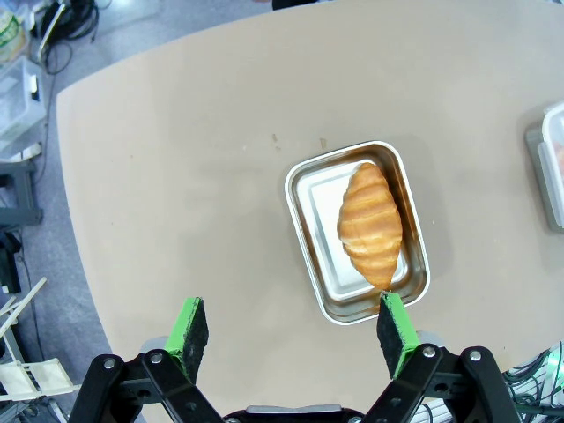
Q: please estimate depth for the surface at column 481, row 276
A: 0.372 m
Q: From the surface at column 387, row 131, how far is the surface at column 392, row 55?
A: 0.103 m
Q: Is the surface at column 262, row 70 in excess of 0.6 m from the lens? True or false?
A: false
Q: How far is the surface at column 481, row 276 away from the surface at column 99, row 115?
A: 0.573 m
